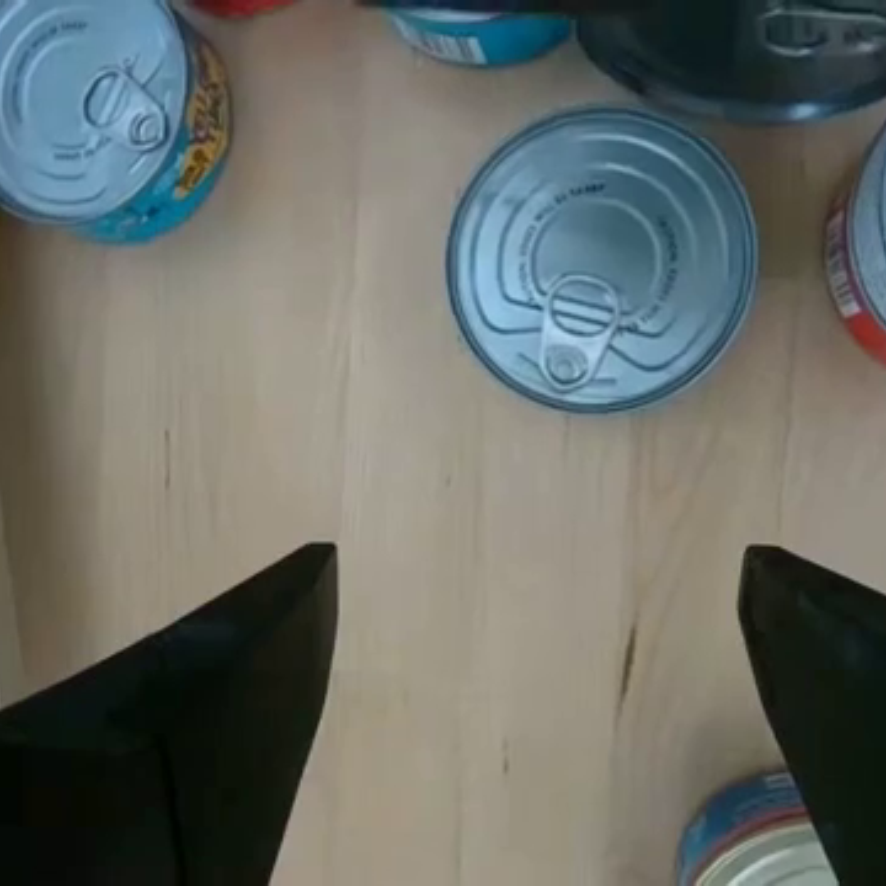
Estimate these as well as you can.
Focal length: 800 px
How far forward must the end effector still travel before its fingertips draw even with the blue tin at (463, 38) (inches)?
6.7
